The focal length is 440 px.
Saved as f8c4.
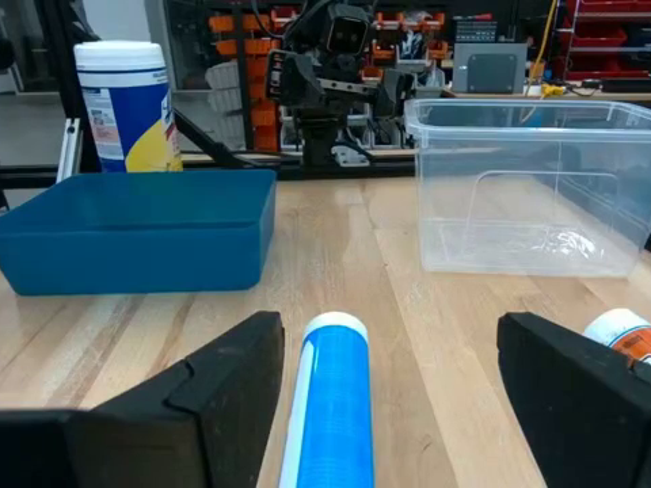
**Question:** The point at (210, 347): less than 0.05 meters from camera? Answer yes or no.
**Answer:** no

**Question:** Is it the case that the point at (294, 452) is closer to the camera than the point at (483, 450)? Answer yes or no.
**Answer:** yes

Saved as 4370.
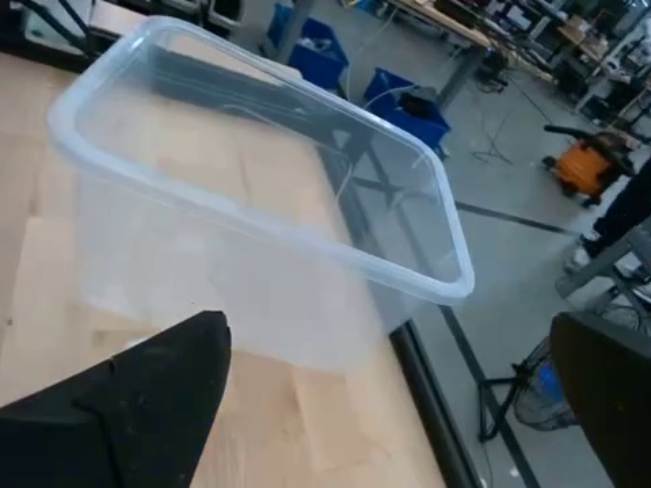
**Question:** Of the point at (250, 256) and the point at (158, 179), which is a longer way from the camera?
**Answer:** the point at (250, 256)

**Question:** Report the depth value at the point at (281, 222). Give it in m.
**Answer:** about 0.234 meters

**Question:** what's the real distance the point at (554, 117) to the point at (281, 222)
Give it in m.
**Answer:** about 5.328 meters

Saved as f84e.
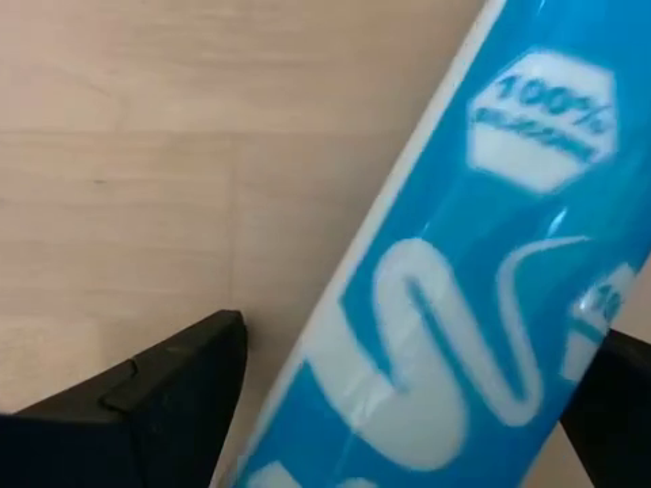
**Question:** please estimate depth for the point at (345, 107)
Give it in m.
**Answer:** about 0.110 meters

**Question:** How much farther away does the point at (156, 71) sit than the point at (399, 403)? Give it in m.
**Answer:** about 0.045 meters

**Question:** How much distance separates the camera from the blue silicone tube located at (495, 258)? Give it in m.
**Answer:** about 0.066 meters

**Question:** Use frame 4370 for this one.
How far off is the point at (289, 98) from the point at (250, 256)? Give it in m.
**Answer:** about 0.164 meters

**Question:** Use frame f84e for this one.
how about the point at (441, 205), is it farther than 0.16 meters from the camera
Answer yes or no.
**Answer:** no

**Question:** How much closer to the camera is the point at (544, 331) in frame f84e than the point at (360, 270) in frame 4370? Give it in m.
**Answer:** 0.179 meters

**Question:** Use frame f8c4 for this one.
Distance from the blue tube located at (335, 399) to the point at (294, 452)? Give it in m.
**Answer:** about 0.038 meters

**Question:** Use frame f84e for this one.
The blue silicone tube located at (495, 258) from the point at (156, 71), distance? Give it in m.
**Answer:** about 0.095 meters

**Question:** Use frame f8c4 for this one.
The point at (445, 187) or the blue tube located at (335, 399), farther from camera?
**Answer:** the point at (445, 187)

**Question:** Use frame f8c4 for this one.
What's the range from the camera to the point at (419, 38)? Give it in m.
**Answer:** about 2.193 meters

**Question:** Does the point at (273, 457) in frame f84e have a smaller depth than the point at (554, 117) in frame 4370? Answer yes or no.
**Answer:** yes

